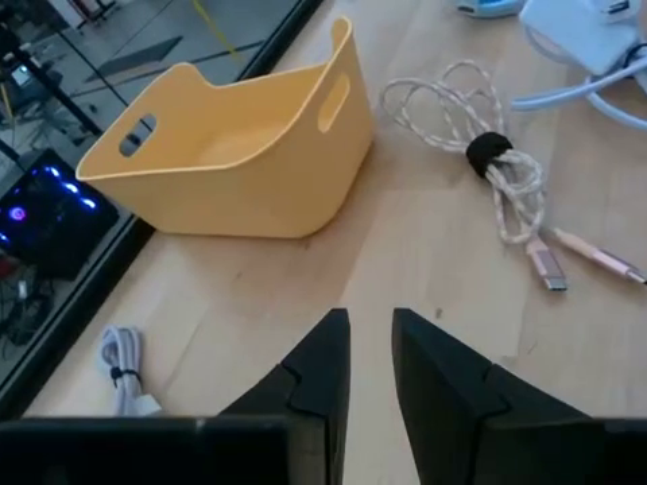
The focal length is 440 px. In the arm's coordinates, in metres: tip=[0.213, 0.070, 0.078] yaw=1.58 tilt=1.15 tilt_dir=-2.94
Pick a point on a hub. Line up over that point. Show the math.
Hub: pixel (593, 27)
Where the gripper would land: (452, 450)
Offset right in the picture ~ 0.126 m
Offset up in the picture ~ 0.186 m
Picture right, in the arm's axes = (cos(yaw), sin(yaw)) = (cos(1.58), sin(1.58)) = (-0.009, 1.000)
Picture up, in the arm's axes = (-sin(yaw), cos(yaw)) = (-1.000, -0.009)
Move = offset right * picture right + offset up * picture up = 0.126 * (-0.009, 1.000) + 0.186 * (-1.000, -0.009) = (-0.187, 0.124) m
New position = tip + move = (0.213, 0.070) + (-0.187, 0.124) = (0.026, 0.194) m
Length of the move = sqrt((-0.187)**2 + 0.124**2) = 0.224 m
Already lined up (within 0.02 m)? 0.224 >= 0.02, so no
